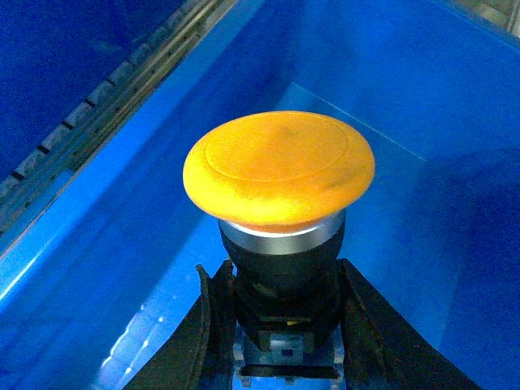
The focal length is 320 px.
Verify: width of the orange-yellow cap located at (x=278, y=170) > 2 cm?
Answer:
Yes.
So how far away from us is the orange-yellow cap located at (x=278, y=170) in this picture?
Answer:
About 2.6 in.
